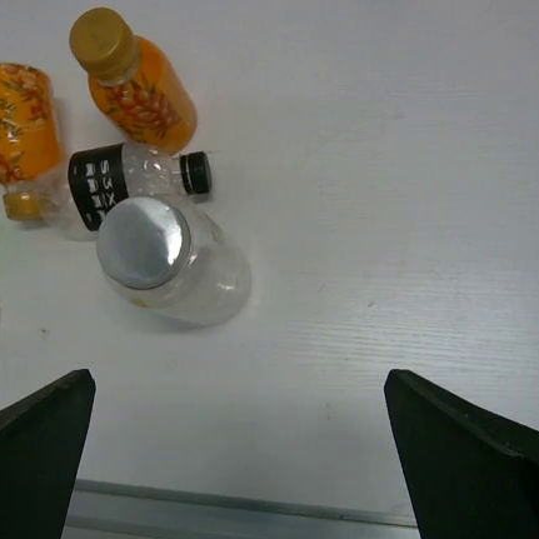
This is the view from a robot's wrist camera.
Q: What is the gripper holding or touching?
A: Nothing
Q: right of the claw: the tan cap located at (101,41)?
A: No.
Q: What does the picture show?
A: Several bottles, some orange and some clear, are grouped at the upper left of a white surface, with two dark gripper fingers at the bottom corners.
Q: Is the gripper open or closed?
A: The gripper is open, with its two dark fingers wide apart.
